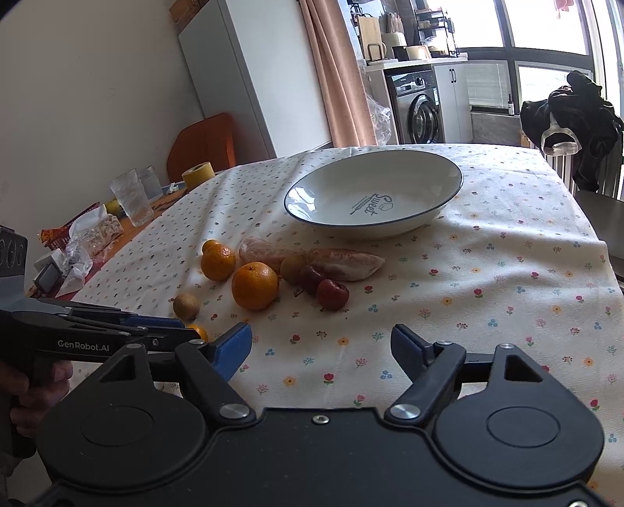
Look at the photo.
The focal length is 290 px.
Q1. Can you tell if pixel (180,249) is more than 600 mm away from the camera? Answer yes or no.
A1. no

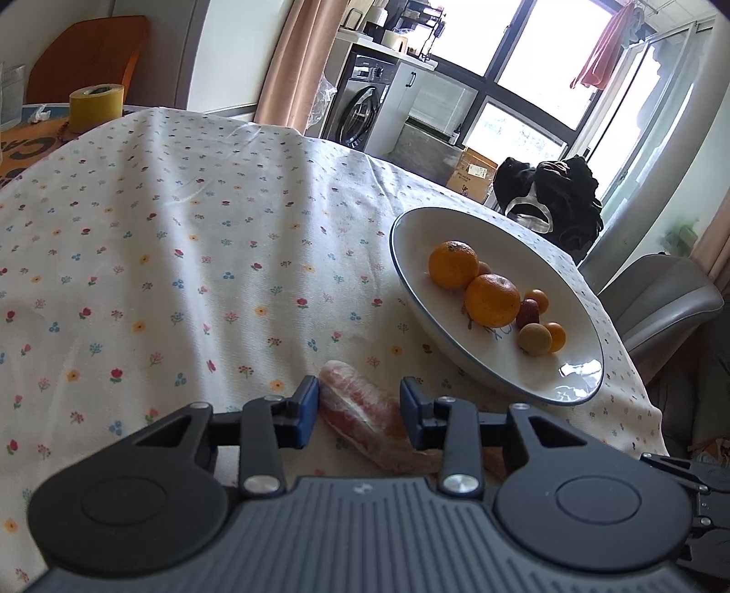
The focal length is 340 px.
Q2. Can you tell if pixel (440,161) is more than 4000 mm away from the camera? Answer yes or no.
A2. no

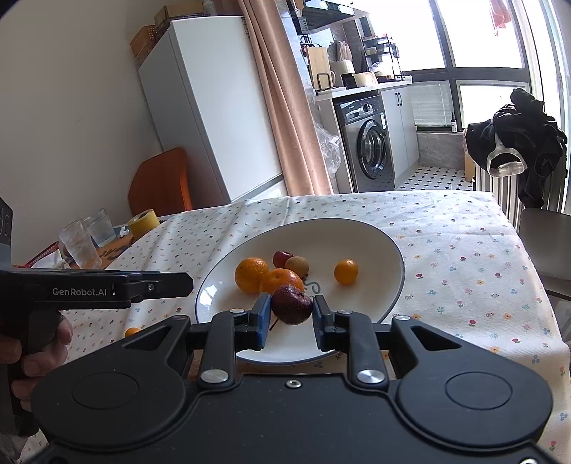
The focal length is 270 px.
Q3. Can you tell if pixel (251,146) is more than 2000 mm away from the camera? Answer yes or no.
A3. no

